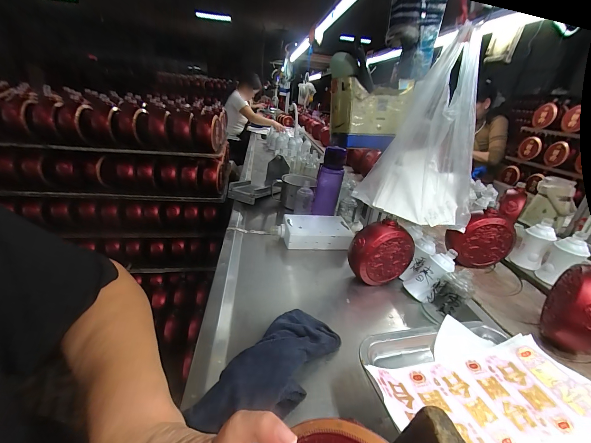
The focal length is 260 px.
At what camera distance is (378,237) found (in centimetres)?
51.2

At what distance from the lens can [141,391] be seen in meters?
0.201

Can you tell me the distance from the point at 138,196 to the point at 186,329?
54.0 cm

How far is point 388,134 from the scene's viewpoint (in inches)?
22.32

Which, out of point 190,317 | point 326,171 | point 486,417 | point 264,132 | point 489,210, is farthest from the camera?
point 264,132

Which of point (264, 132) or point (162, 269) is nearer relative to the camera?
point (162, 269)

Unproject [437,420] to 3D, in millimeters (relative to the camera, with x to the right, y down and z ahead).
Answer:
(106, 149, 198)

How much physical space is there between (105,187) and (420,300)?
111.9 centimetres

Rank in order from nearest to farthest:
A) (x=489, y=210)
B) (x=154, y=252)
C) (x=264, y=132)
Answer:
(x=489, y=210), (x=154, y=252), (x=264, y=132)

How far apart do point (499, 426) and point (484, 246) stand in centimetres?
43.1

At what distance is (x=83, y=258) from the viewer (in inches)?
10.70

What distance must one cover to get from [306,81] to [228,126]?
921 millimetres

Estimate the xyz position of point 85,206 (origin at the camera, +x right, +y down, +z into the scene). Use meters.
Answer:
(-0.810, -0.058, 1.019)

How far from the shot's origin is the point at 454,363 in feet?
1.146

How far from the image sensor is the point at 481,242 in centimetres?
61.5

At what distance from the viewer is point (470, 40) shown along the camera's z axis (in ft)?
1.384

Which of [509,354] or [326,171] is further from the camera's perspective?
[326,171]

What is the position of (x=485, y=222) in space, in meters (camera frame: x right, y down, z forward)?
(0.422, 0.003, 0.587)

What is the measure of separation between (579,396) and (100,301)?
55.8cm

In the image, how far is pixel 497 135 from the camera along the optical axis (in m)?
1.790

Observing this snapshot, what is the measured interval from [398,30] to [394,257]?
1.520ft

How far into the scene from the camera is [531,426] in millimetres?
291

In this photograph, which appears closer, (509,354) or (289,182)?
(509,354)
